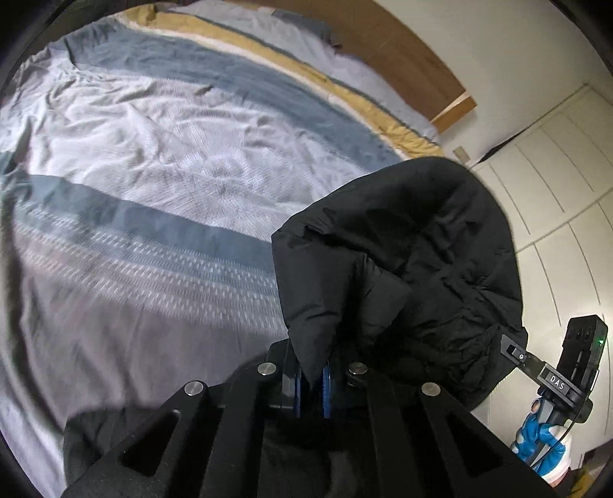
The picture puts the spot at pixel [497, 146] at a depth of 1.20m.
The camera is separated from the spot at pixel [320, 342] by 0.08m.
A straight line from the spot at pixel [497, 146] to the spot at pixel [245, 289] would be 1.95m long.
